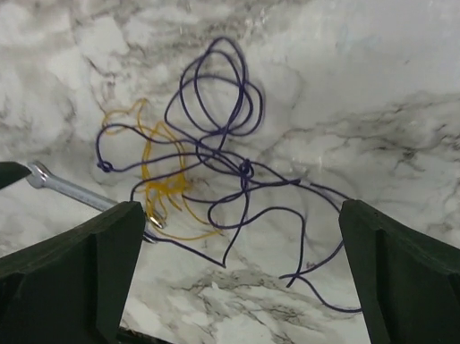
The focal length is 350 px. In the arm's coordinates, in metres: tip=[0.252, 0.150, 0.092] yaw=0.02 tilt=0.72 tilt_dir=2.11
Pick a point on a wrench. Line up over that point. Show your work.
Wrench: pixel (41, 178)
Spot straight below the gripper: (296, 163)
Offset right in the picture ≈ -0.235 m
Offset up in the picture ≈ -0.035 m
Picture right, in the arm's axes = (cos(yaw), sin(yaw)) = (cos(0.02), sin(0.02)) = (1.000, 0.020)
Picture up, in the arm's axes = (-sin(yaw), cos(yaw)) = (-0.020, 1.000)
Move = offset right × picture right + offset up × picture up = -0.235 × (1.000, 0.020) + (-0.035) × (-0.020, 1.000) = (-0.234, -0.040) m
New position = tip + move = (0.252, 0.150) + (-0.234, -0.040) = (0.018, 0.110) m
Length of the move = √((-0.234)² + (-0.040)²) = 0.237 m
Lined up already (within 0.02 m)? 0.237 ≥ 0.02, so no
